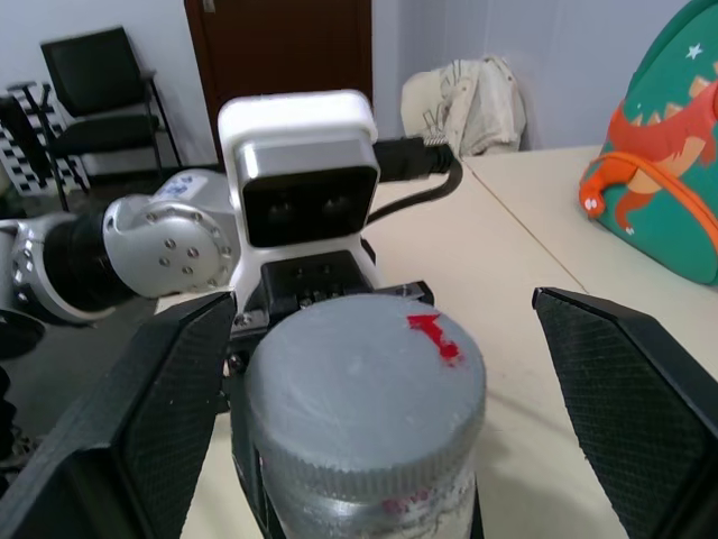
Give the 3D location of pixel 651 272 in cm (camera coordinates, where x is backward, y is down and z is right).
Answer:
(-40.5, 0.5, 27.9)

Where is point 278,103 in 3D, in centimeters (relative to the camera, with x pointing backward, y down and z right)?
(-12.6, -4.7, -2.1)

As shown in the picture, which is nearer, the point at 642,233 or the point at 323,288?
the point at 323,288

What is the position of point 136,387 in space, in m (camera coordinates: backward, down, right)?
(-0.060, 0.017, -0.030)

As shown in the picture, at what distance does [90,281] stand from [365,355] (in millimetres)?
217

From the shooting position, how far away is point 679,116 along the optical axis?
379 mm

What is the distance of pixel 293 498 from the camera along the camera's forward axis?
0.078 meters

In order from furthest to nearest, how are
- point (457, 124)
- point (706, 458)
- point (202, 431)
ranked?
1. point (457, 124)
2. point (202, 431)
3. point (706, 458)

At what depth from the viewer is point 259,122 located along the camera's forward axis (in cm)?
12.2

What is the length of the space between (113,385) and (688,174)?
458 millimetres

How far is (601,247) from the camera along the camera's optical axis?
0.438 metres

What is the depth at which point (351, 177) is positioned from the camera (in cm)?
12.9

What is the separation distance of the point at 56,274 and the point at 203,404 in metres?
0.216

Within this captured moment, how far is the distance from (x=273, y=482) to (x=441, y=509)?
0.032 m

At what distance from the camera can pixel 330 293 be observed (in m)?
0.145

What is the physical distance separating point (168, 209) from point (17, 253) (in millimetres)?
99

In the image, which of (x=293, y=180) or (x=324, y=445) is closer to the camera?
(x=324, y=445)

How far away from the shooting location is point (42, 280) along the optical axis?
24.1 cm

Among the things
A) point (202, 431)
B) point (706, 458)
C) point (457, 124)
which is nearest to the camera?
point (706, 458)

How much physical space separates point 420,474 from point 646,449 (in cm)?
3.4

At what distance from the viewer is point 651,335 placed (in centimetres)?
7.1

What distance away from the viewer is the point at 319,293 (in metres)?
0.144

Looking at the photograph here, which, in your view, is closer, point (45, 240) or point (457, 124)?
point (45, 240)
